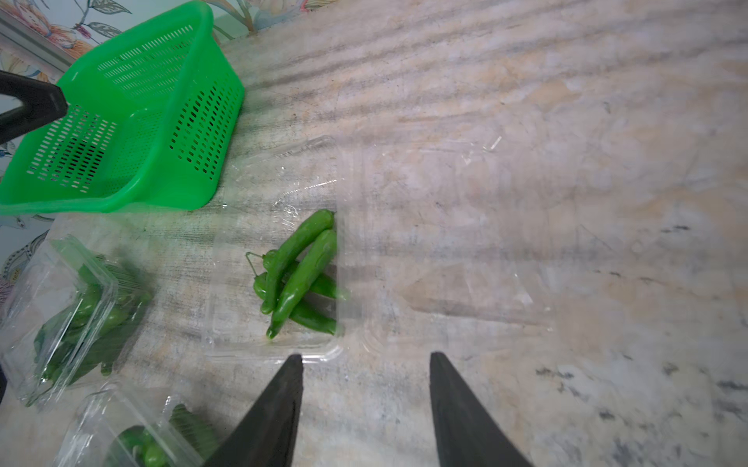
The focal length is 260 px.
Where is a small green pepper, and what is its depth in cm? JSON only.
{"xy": [318, 258], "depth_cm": 22.7}
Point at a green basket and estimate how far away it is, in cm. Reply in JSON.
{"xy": [136, 144], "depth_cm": 46.5}
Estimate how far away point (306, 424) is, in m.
0.216
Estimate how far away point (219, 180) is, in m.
0.360
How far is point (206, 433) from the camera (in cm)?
22.9
